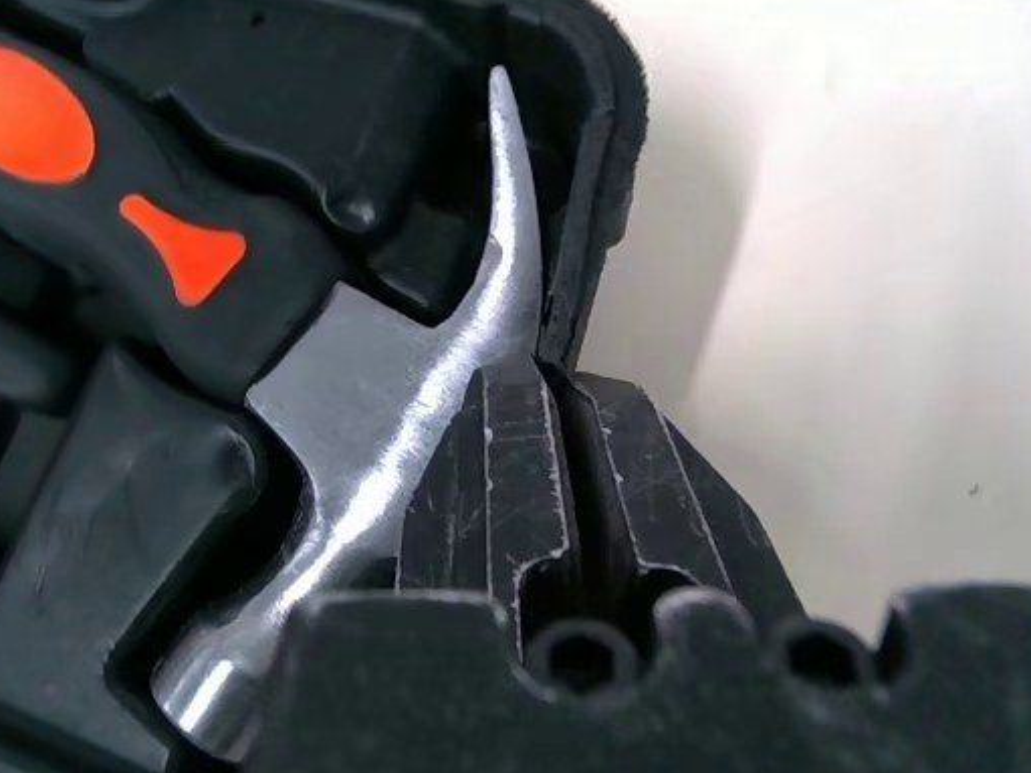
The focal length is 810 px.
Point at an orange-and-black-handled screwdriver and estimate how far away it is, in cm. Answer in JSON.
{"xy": [226, 269], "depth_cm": 12.7}
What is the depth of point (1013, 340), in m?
0.14
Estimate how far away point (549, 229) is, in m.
0.14
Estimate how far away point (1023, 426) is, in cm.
13.5
